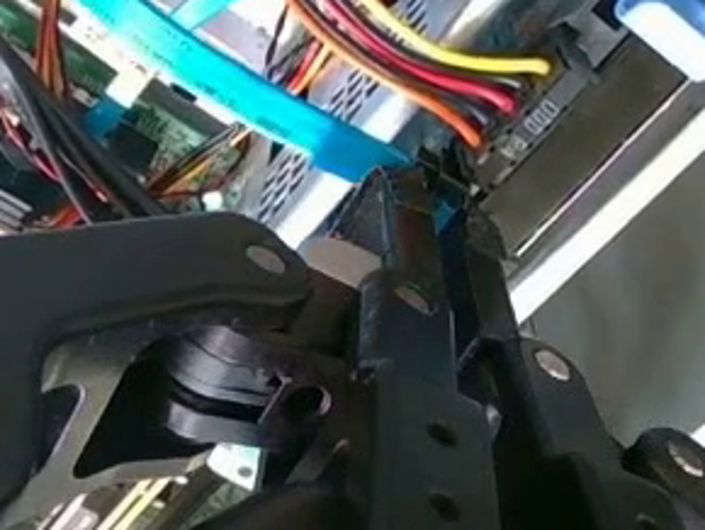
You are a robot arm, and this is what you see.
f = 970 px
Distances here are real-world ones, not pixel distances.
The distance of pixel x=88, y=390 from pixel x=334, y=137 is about 3 inches.
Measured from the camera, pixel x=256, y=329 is 4 inches away.
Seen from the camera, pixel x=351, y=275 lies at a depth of 5 inches.
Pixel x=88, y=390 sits 4 inches from the camera.
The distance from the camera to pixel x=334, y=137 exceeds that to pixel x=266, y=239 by 2 inches.
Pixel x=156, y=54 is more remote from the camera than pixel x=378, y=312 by 2 inches.
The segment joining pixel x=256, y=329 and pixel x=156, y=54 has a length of 3 inches.
